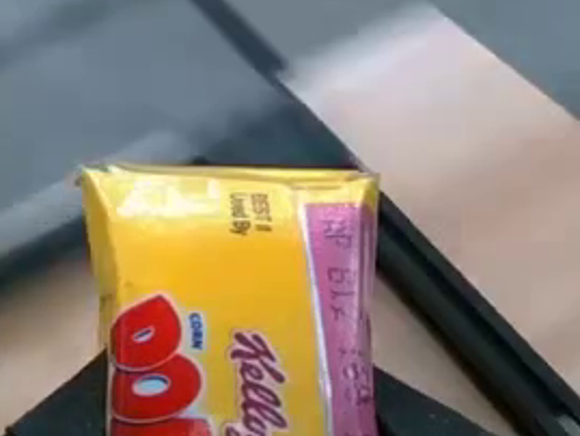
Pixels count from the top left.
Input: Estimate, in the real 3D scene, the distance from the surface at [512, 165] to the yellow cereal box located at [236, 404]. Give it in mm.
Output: Somewhere around 307 millimetres.
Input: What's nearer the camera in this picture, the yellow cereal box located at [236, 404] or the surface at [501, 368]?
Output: The yellow cereal box located at [236, 404], I think.
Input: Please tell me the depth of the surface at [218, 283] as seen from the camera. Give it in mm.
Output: The camera is 80 millimetres from the surface at [218, 283].
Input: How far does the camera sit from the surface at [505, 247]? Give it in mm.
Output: 331 millimetres.
